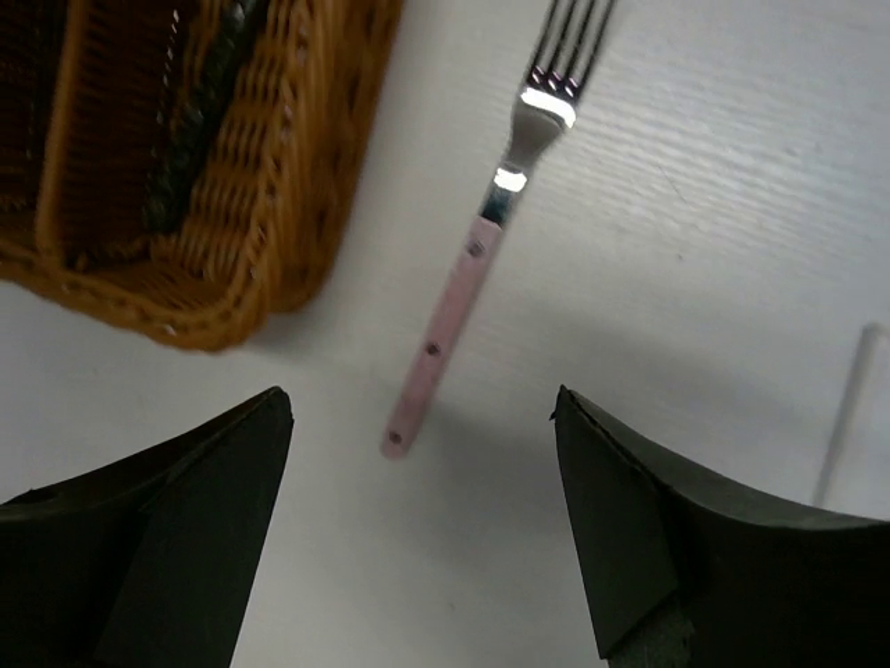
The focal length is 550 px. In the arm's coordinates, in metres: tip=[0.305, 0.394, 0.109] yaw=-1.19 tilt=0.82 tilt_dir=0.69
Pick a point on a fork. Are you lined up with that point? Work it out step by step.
Fork: pixel (570, 45)
Going straight down, the gripper lands at: (496, 358)
Error right in the picture ~ 0.028 m
Error up in the picture ~ 0.124 m
Picture right, in the arm's axes = (cos(yaw), sin(yaw)) = (cos(-1.19), sin(-1.19)) = (0.372, -0.928)
Picture up, in the arm's axes = (-sin(yaw), cos(yaw)) = (0.928, 0.372)
Move = error right * picture right + error up * picture up = 0.028 * (0.372, -0.928) + 0.124 * (0.928, 0.372) = (0.125, 0.020) m
Target = tip + move = (0.305, 0.394) + (0.125, 0.020) = (0.430, 0.414) m
Distance to move = sqrt(0.125**2 + 0.020**2) = 0.127 m
Lined up (within 0.02 m)? 0.127 >= 0.02, so no
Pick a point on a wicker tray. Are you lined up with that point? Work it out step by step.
Wicker tray: pixel (252, 251)
Going straight down, the gripper lands at: (496, 358)
Error right in the picture ~ -0.074 m
Error up in the picture ~ 0.044 m
Picture right, in the arm's axes = (cos(yaw), sin(yaw)) = (cos(-1.19), sin(-1.19)) = (0.372, -0.928)
Picture up, in the arm's axes = (-sin(yaw), cos(yaw)) = (0.928, 0.372)
Move = error right * picture right + error up * picture up = -0.074 * (0.372, -0.928) + 0.044 * (0.928, 0.372) = (0.013, 0.085) m
Target = tip + move = (0.305, 0.394) + (0.013, 0.085) = (0.318, 0.479) m
Distance to move = sqrt(0.013**2 + 0.085**2) = 0.086 m
Lined up (within 0.02 m)? 0.086 >= 0.02, so no
